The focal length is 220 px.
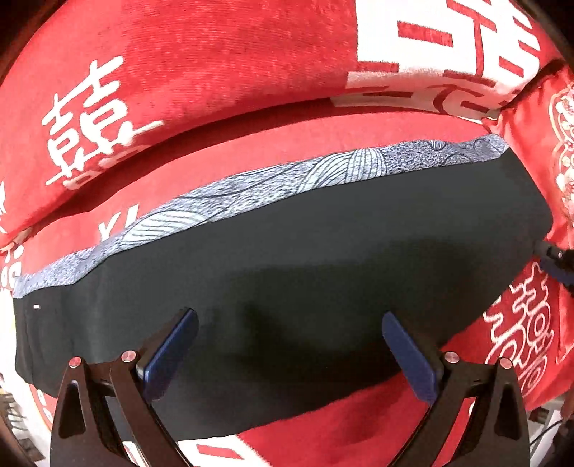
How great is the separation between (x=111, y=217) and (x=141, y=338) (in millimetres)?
164

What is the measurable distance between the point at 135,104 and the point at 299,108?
174mm

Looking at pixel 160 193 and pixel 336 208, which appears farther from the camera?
pixel 160 193

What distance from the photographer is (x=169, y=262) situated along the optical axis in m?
0.16

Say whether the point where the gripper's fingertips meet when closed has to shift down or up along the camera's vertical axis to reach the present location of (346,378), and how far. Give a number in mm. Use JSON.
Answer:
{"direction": "down", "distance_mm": 50}

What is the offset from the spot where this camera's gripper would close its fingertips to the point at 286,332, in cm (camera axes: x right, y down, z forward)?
(-0.1, 2.1, 0.5)

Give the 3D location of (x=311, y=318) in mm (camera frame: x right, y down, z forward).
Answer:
(15, 47, 137)

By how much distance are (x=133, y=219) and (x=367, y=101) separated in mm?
304

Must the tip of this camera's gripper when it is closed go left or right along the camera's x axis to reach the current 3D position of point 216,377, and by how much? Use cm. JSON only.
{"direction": "left", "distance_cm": 5.0}

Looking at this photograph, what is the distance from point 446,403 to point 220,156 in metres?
0.24

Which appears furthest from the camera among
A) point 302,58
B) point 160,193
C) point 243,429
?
point 160,193

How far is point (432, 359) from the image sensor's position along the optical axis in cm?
6.1

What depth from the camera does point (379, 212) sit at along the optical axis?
157mm

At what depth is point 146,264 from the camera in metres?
0.16

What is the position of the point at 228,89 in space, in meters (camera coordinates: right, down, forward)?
(-0.052, -0.133, 0.152)

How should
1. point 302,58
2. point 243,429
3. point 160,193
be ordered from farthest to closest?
point 160,193 > point 302,58 > point 243,429

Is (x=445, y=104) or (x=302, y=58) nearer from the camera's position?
(x=302, y=58)

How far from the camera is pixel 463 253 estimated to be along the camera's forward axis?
0.462ft

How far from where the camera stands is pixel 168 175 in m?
0.21

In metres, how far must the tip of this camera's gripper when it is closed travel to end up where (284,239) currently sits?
0.05

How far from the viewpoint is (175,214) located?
0.16m

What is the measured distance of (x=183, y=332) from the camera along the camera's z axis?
0.10 m

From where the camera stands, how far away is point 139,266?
16.2cm

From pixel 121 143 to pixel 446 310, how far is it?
322mm

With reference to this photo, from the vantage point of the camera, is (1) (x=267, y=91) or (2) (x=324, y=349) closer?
(2) (x=324, y=349)

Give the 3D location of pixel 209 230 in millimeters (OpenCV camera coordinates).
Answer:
(-61, -12, 163)

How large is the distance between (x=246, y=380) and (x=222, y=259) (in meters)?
0.09
